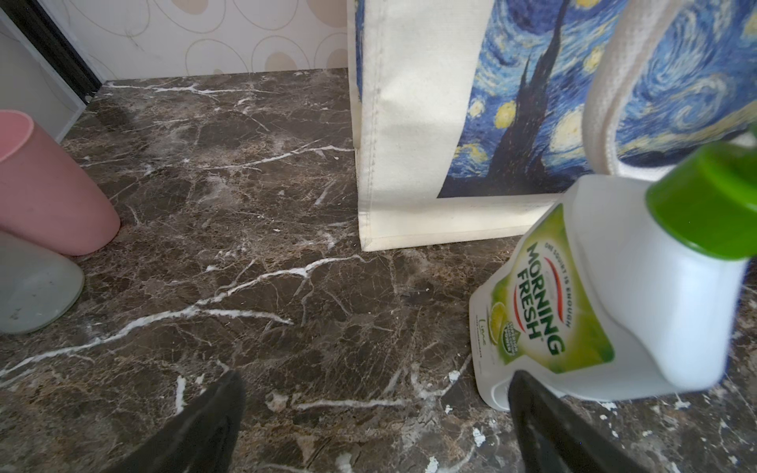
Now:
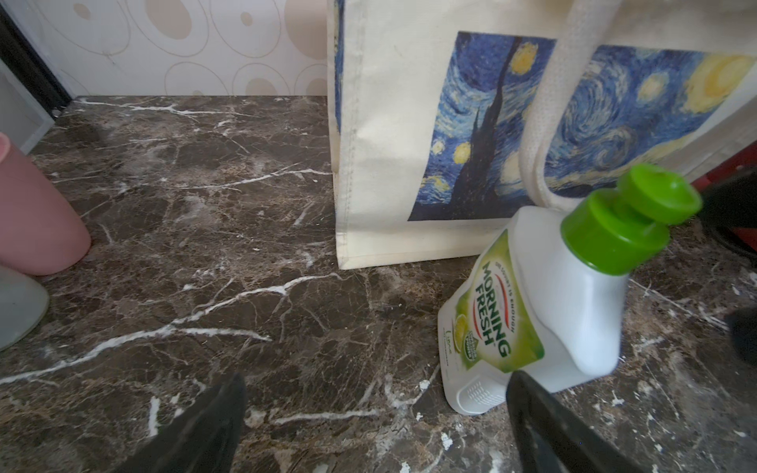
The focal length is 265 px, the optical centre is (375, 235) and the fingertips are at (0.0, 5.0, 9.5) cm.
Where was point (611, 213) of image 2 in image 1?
[736, 174]
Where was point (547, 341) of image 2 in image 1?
[619, 342]
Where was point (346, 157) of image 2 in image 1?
[369, 124]
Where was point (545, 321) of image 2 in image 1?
[618, 316]
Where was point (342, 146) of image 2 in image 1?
[364, 110]
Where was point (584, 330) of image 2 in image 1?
[677, 331]
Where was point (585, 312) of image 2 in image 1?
[681, 307]
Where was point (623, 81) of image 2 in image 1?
[726, 10]
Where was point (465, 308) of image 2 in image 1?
[503, 295]
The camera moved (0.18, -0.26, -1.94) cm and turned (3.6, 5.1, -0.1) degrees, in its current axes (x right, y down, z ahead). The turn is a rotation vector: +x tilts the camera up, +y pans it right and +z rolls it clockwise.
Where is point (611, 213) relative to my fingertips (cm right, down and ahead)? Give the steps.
Match in image 1: (736, 174)
Lens distortion: small
Corrected for the turn = (736, 174) rotated by (-3.6, -5.1, 0.1) degrees = (672, 197)
Shift in x = 672 − 611 = 61 px
Pixels from centre = 672 − 375 = 297 px
Depth = (focal length × move right − pixels from centre × move ahead) / shift = (265 × 0.18 − 297 × (-1.94)) / 61 = (47.7 − (-576.18)) / 61 = 623.88 / 61 = 10.2 cm
Right of the camera = (x − centre x) × depth / focal length = (611 − 375) × 10.2 / 265 = 9.1 cm
Down from the camera = (y − centre y) × depth / focal length = (213 − 235) × 10.2 / 265 = -0.8 cm
From the fingertips = (right, down, depth) − fingertips = (9.1, -0.8, 10.2) − (0.0, 5.0, 9.5) = (9.1, -5.8, 0.7) cm
Would the fingertips close on that exact spot? no
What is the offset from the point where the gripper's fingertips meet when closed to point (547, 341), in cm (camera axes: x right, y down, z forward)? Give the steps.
Match in image 1: (619, 342)
Lens distortion: small
Corrected for the turn = (619, 342) rotated by (-3.6, -5.1, 0.1) degrees = (584, 354)
Shift in x = 584 − 547 = 37 px
Pixels from centre = 584 − 375 = 209 px
Depth = (focal length × move right − pixels from centre × move ahead) / shift = (265 × 0.18 − 209 × (-1.94)) / 37 = (47.7 − (-405.46)) / 37 = 453.16 / 37 = 12.2 cm
Right of the camera ≈ 8.0 cm
Down from the camera ≈ 4.6 cm
From the fingertips = (right, down, depth) − fingertips = (8.0, 4.6, 12.2) − (0.0, 5.0, 9.5) = (8.0, -0.4, 2.7) cm
Would the fingertips close on that exact spot? no
